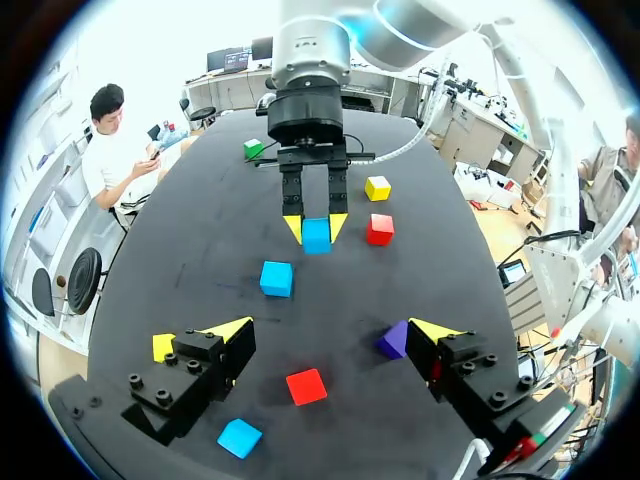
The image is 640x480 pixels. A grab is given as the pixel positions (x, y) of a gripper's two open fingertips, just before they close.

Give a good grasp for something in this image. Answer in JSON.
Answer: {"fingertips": [[282, 392], [332, 377]]}

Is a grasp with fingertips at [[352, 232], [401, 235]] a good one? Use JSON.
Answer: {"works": true}

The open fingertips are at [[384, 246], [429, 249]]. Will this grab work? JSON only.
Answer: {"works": false, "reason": "finger_hits_object"}

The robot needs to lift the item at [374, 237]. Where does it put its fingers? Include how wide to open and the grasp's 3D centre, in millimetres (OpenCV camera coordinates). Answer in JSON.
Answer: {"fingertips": [[359, 231], [395, 236]], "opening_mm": 52, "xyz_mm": [68, -16, 292]}

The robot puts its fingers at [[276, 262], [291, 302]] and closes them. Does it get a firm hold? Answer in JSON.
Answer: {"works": true}

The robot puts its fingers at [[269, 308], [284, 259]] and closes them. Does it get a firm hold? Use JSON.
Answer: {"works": true}

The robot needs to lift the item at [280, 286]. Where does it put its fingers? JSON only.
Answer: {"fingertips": [[257, 280], [301, 285]]}

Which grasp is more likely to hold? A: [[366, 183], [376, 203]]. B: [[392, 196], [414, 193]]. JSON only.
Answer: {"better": "A", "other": "misses"}

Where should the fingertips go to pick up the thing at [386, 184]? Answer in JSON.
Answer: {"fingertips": [[365, 200], [392, 194]]}

